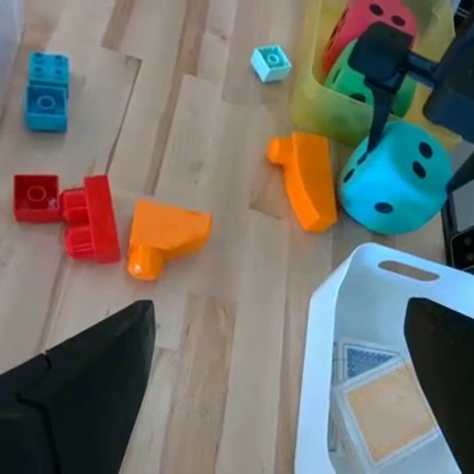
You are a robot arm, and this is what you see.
Find the distance between the white tray and the camera.
=> 36.4 cm
will need to grip the orange block, how wide is it
=> 5.4 cm
